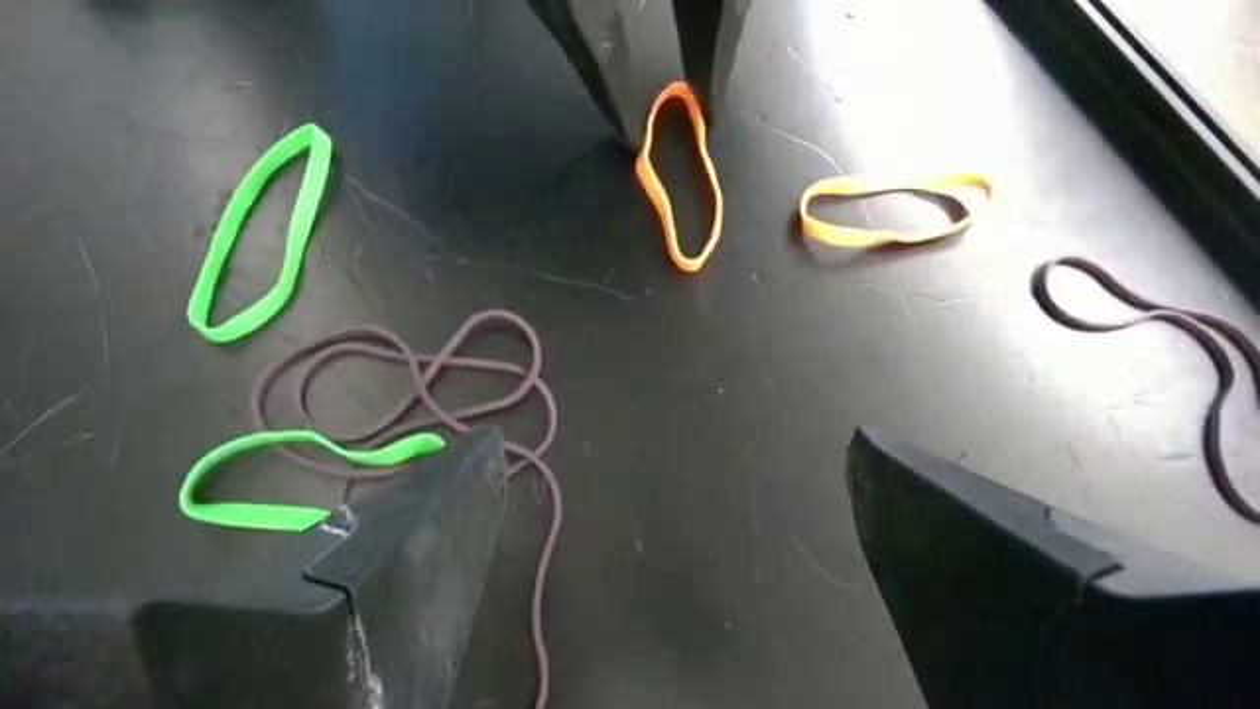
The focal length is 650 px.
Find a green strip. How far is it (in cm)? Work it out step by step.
Location: (308, 138)
Endpoints: (221, 217), (304, 249)
Size in the image = √((304 - 221)² + (249 - 217)²) = 89 px
True size ≈ 2.9 cm
Depth = focal length · true size / size in the image = 650 · 2.9 / 89 = 21.2 cm
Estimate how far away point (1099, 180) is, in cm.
26.9
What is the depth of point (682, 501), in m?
0.193
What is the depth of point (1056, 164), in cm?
26.9
